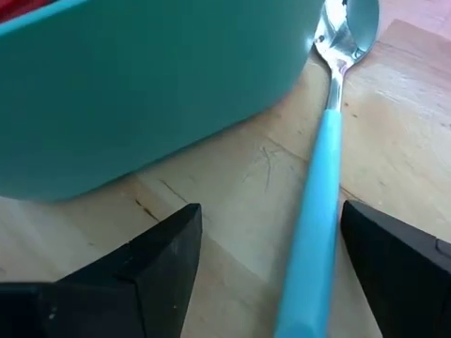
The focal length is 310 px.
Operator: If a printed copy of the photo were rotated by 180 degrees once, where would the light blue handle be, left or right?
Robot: Left.
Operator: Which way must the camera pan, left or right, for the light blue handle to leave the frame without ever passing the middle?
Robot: Left.
